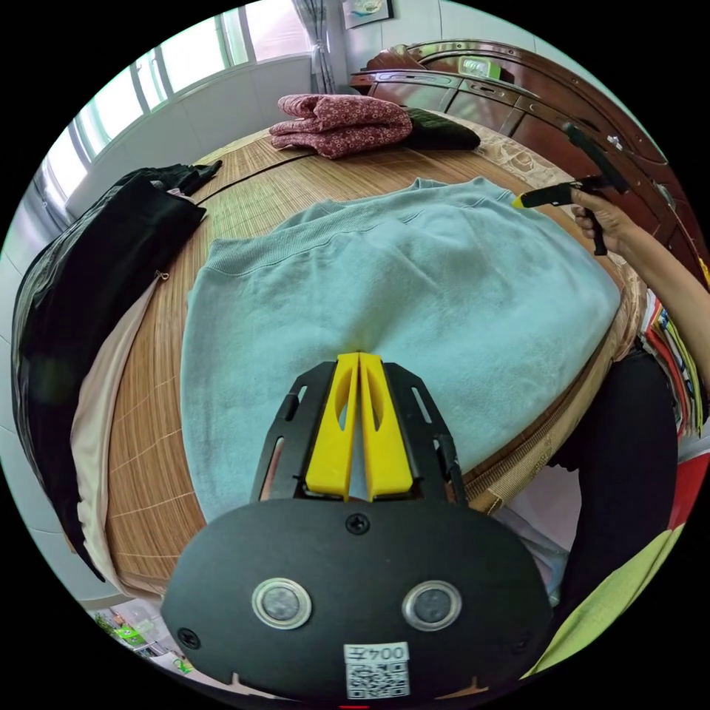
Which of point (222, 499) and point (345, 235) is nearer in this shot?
point (222, 499)

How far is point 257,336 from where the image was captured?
0.18 metres

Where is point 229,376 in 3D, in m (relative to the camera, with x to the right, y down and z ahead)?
(-0.115, 0.013, 0.167)

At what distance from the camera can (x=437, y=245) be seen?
18.8 centimetres

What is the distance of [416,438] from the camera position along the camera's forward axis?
0.245 feet

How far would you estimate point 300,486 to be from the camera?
0.197ft

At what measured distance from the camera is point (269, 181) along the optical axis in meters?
0.34

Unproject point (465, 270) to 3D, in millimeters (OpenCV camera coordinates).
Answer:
(108, -91, 181)

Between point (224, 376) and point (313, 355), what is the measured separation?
0.09m

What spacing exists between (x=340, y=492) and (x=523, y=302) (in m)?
0.23

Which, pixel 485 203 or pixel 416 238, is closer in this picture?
pixel 416 238

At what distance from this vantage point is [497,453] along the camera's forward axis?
0.15m

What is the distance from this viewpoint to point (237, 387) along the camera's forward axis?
16.3 cm

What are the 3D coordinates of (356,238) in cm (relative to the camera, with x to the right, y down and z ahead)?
(-0.1, -13.8, 21.1)

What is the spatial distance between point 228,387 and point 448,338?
191 mm

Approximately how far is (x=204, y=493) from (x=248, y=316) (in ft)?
0.55

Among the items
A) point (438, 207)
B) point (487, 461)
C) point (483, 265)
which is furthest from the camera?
point (438, 207)

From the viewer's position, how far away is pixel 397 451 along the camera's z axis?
0.07 metres

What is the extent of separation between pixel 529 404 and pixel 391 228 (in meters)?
0.23

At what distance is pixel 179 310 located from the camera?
0.766 ft

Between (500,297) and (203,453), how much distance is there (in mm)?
302

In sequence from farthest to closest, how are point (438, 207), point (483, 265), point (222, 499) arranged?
point (438, 207) > point (483, 265) > point (222, 499)

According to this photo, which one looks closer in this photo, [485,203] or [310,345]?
[310,345]
